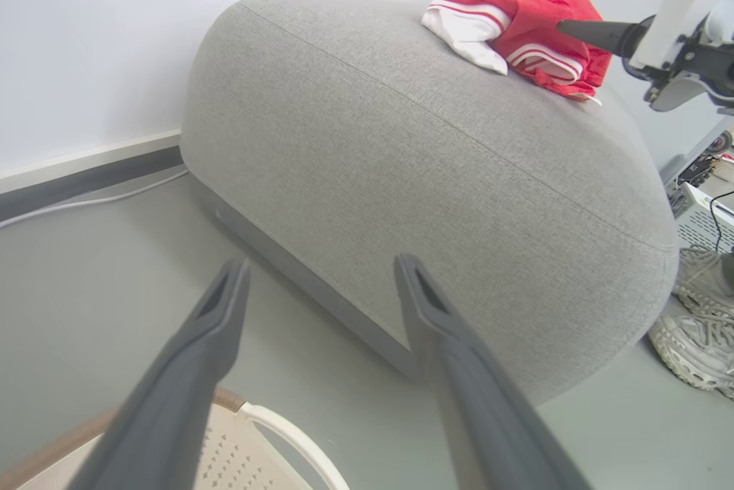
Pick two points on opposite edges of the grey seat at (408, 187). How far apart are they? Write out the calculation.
Real span ~ 51.3 cm
Edges: (188, 84), (663, 306)
Span in the image = sqrt((663 - 188)**2 + (306 - 84)**2) = 524 px
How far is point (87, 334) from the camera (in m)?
0.403
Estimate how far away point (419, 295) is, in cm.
8.8
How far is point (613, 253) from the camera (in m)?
0.273
